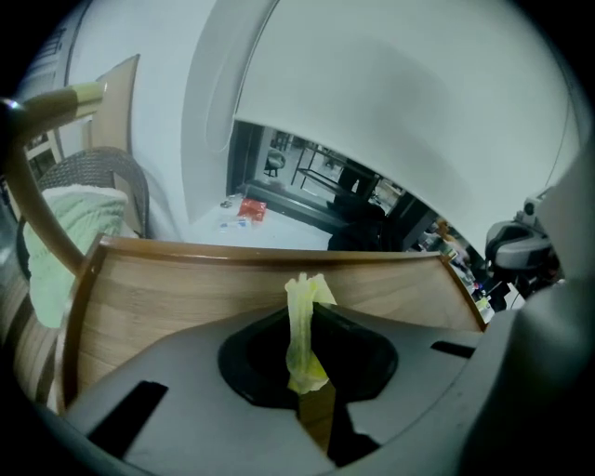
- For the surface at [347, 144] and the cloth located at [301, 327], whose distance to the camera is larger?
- The more distant is the surface at [347, 144].
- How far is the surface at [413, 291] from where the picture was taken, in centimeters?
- It's 17.0 centimeters away.
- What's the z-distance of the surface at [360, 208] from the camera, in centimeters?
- Around 75.9 centimeters.
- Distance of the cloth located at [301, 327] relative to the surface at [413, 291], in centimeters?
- Roughly 18.8 centimeters.
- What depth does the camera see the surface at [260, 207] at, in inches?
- 25.4 inches, roughly.
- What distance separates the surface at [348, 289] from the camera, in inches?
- Roughly 5.4 inches.
